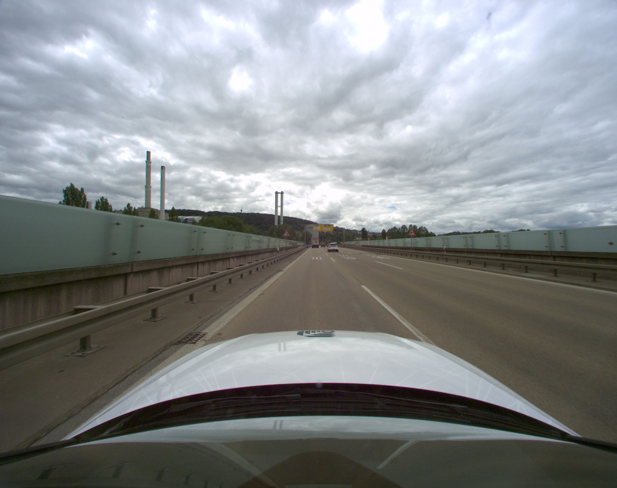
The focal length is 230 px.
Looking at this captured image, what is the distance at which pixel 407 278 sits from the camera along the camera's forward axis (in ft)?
33.0

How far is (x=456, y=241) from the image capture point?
18.2m

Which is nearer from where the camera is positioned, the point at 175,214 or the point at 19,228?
the point at 19,228

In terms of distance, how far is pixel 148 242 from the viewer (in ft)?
18.0

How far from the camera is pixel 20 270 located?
318 cm

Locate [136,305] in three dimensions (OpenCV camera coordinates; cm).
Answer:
(-278, 97, 363)

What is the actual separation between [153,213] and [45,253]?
8105 centimetres

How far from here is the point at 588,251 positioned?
9.46m

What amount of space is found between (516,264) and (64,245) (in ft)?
52.0

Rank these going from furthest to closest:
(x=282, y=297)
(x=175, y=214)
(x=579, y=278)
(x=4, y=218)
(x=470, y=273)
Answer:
1. (x=175, y=214)
2. (x=470, y=273)
3. (x=579, y=278)
4. (x=282, y=297)
5. (x=4, y=218)

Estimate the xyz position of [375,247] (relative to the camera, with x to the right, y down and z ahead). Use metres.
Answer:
(11.68, 0.83, 43.39)

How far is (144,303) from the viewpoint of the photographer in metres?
3.79

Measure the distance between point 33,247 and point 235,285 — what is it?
5.17m

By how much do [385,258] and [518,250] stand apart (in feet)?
38.7

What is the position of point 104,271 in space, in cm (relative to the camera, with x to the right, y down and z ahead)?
(-390, 54, 432)

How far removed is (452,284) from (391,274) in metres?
3.09

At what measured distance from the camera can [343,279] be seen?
33.0 ft

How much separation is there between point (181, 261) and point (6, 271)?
12.4ft

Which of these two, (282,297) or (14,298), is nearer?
(14,298)

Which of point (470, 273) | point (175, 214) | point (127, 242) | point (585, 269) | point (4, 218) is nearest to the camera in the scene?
point (4, 218)

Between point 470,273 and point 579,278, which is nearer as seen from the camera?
point 579,278

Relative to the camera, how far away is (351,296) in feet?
22.1

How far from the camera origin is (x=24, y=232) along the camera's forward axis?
319cm
